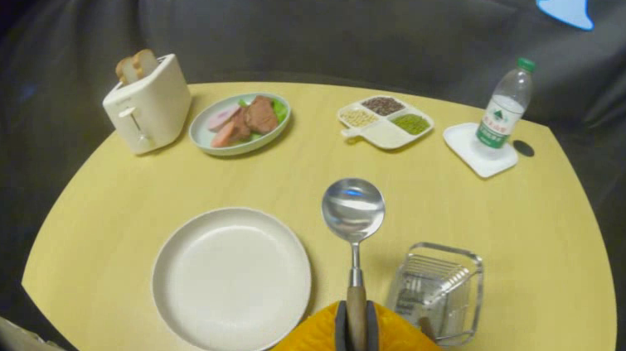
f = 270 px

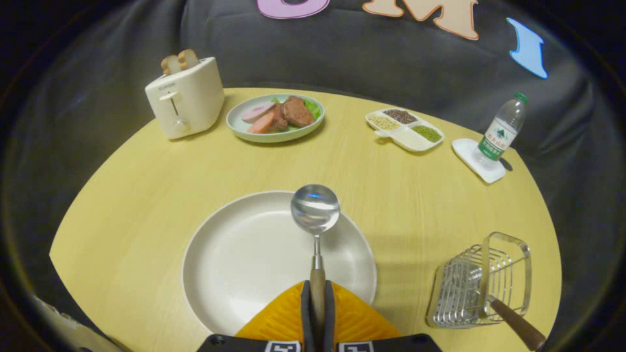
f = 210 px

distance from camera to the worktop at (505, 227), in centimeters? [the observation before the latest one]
about 33.5 cm
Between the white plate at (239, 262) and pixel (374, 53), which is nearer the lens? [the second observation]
the white plate at (239, 262)
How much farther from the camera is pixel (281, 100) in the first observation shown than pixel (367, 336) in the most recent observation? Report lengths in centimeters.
51.1 cm
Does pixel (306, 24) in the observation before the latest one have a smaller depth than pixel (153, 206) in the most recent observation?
no
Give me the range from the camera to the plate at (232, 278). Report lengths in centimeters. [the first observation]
about 31.9 cm
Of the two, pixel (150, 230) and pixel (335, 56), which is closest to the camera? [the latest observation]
pixel (150, 230)
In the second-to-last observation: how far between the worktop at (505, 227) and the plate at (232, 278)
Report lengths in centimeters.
about 40.8 cm
